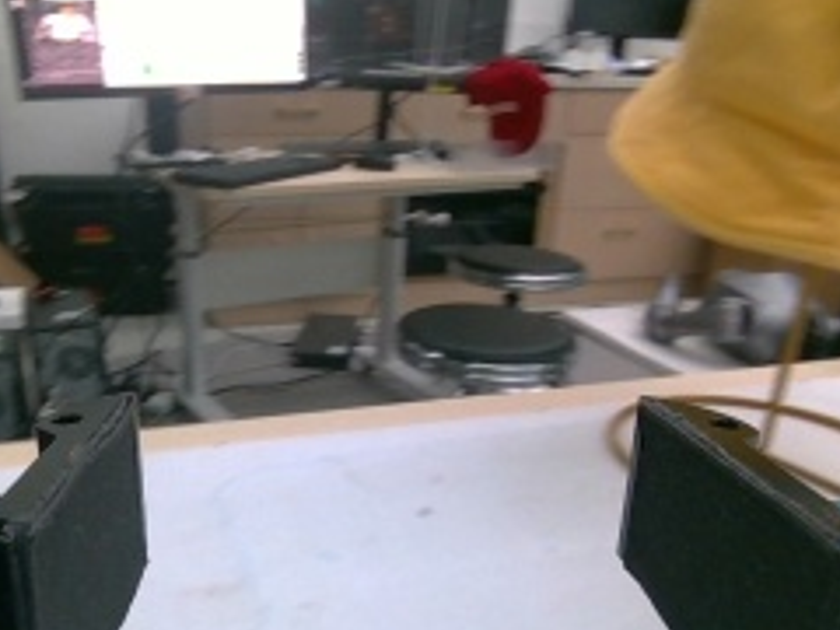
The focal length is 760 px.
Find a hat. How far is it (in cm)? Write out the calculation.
Location: (509, 85)
Opposite edges: (492, 65), (535, 137)
Span in the image = sqrt((535 - 492)**2 + (137 - 65)**2) = 84 px
Actual span ~ 17.9 cm
Distance from the camera = focal length * actual span / span in the image = 760 * 17.9 / 84 = 162.0 cm
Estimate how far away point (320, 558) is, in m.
0.320
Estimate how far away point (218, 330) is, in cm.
264.6
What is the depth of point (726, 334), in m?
2.228
